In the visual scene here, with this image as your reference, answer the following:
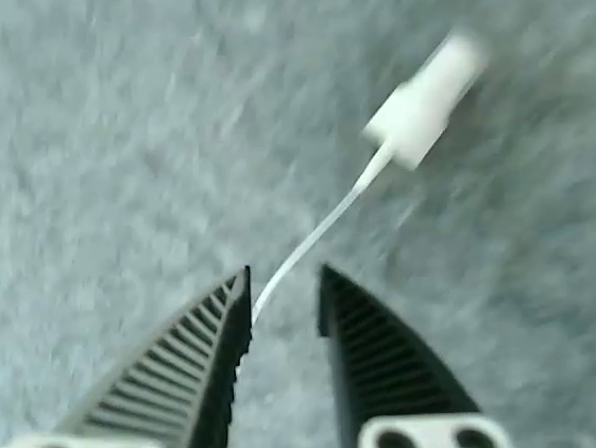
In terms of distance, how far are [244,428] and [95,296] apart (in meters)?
0.083

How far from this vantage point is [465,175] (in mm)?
172

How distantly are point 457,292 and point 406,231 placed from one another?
0.094 ft

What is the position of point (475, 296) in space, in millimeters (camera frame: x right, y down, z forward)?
(65, 26, 174)

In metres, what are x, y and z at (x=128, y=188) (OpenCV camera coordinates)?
(-0.069, -0.014, 0.196)

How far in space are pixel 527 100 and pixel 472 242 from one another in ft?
0.171

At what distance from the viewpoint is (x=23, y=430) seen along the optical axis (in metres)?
0.215

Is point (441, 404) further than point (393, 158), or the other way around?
point (393, 158)

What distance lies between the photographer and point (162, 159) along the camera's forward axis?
0.632ft

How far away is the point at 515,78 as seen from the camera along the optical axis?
167 mm

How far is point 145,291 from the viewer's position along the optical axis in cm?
19.9

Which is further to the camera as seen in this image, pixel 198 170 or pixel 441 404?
pixel 198 170

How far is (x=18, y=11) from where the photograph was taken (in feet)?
0.652

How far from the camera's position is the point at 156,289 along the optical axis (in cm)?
19.8

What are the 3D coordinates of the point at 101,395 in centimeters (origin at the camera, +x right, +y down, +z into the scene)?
(-3.5, 3.1, 8.7)

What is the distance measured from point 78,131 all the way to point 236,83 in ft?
0.229

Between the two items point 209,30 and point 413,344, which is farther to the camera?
point 209,30

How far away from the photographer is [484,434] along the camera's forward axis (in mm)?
76

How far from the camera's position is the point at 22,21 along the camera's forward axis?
0.199 m

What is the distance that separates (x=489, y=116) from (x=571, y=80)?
2.8 cm

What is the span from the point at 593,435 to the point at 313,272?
0.116 metres
